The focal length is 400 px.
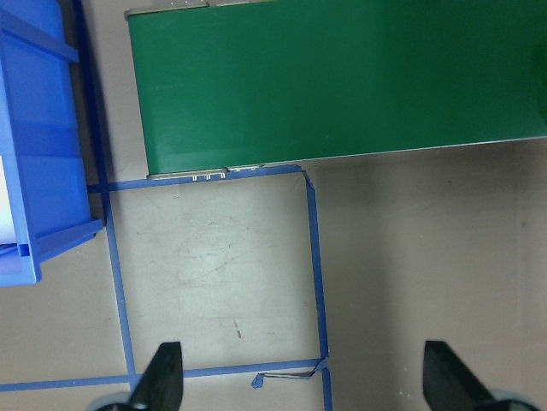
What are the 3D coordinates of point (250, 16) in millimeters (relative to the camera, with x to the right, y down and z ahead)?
(-23, -179, 374)

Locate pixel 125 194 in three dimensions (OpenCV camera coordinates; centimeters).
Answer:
(-17.6, -1.4, 46.3)

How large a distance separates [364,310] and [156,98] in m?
0.333

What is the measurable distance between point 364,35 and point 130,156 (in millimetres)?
284

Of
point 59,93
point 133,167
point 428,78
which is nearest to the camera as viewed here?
point 428,78

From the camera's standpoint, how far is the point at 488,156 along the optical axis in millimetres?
453

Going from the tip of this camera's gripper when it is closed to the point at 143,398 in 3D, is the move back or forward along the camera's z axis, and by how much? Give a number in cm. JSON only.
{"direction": "back", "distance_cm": 5.0}

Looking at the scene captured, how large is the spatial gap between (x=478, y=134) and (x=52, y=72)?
43.1cm

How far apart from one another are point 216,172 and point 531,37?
327 mm

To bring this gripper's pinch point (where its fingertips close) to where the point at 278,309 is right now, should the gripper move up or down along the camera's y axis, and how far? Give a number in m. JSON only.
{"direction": "down", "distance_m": 0.066}

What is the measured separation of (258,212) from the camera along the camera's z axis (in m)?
0.464

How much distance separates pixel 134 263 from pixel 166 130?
177 mm

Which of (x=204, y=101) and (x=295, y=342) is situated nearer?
(x=204, y=101)

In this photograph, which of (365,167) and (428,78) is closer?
(428,78)

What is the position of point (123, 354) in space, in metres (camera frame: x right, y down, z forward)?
(-0.187, 0.182, 0.488)

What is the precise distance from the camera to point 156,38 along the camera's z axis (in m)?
0.376

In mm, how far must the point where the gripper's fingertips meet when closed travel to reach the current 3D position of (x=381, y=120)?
280

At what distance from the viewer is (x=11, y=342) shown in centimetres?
48.6

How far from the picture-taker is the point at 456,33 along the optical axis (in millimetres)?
375

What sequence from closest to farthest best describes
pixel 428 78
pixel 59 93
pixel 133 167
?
pixel 428 78 < pixel 59 93 < pixel 133 167

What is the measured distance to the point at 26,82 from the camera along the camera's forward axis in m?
0.359

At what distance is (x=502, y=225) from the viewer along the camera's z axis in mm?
463

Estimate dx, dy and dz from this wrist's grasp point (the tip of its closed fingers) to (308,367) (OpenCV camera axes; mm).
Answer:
(28, 140, 327)

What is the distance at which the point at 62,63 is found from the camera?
423 mm

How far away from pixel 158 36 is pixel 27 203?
19.1 centimetres

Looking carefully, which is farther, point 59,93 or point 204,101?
point 59,93

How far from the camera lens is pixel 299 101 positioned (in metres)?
0.383
